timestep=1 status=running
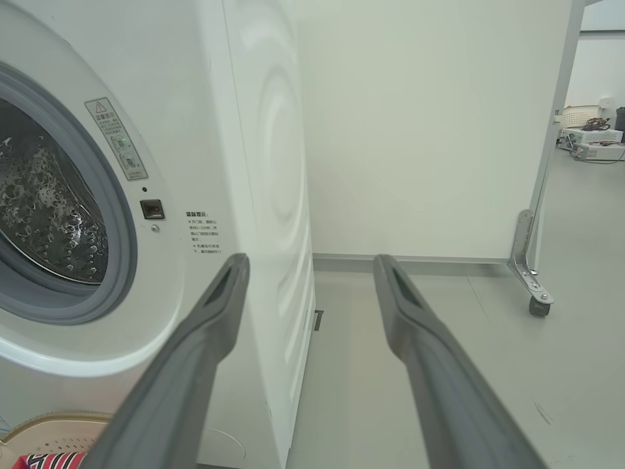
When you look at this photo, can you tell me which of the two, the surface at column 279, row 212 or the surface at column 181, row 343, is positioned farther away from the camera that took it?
the surface at column 279, row 212
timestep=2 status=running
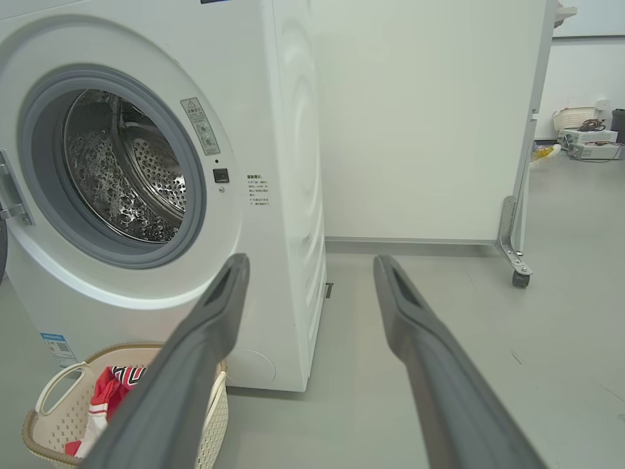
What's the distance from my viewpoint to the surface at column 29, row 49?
roughly 0.383 m
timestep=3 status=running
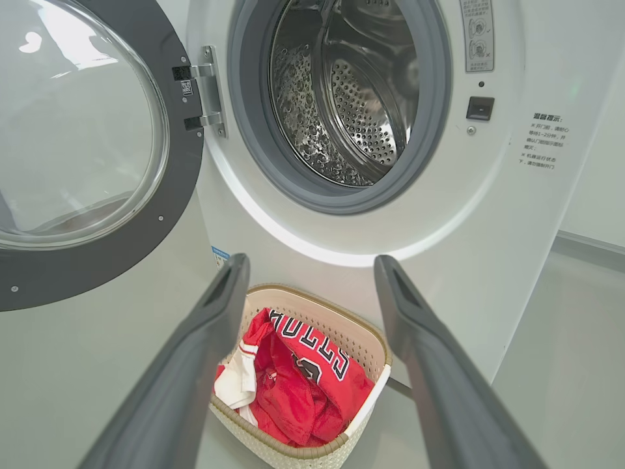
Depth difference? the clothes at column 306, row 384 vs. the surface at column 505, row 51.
roughly 0.183 m
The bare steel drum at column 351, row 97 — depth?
roughly 0.695 m
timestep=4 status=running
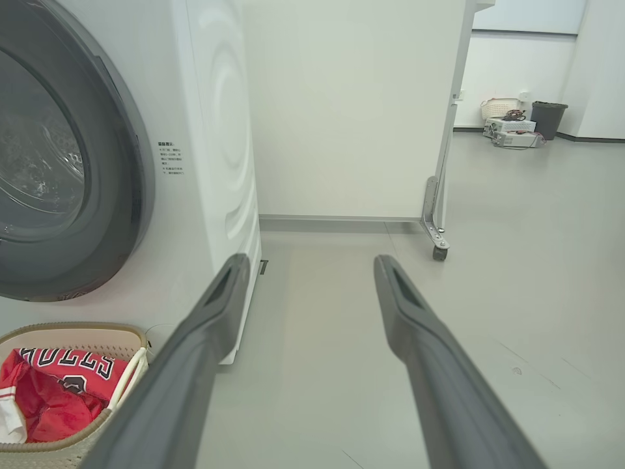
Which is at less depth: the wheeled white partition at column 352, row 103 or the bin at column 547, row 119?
the wheeled white partition
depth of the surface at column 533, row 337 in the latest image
roughly 0.710 m
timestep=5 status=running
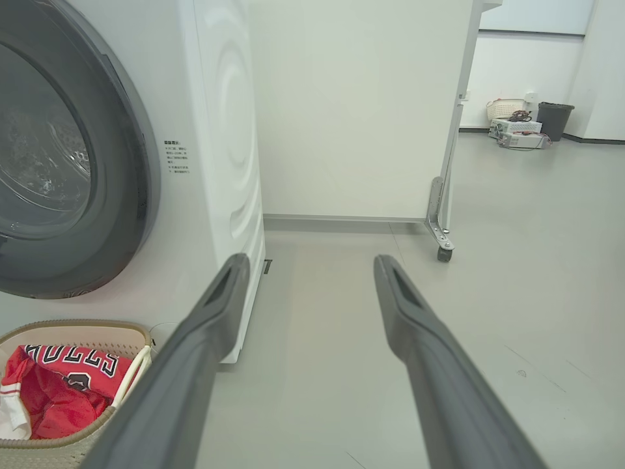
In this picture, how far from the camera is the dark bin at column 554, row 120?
roughly 2.404 m
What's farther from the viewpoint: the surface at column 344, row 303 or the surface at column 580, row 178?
the surface at column 580, row 178
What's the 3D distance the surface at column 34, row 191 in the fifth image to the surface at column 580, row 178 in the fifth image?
roughly 2.220 m
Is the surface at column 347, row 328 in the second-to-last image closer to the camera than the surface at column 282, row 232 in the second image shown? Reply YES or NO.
NO
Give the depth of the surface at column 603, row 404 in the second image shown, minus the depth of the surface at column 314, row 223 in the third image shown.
0.091 m
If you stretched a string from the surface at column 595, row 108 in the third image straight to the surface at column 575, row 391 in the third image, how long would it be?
roughly 0.498 m
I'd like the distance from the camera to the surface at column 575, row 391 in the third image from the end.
roughly 0.520 m
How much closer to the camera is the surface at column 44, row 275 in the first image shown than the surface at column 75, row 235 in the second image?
0.088 m
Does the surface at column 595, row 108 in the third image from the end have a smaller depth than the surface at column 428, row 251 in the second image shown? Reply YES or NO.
YES
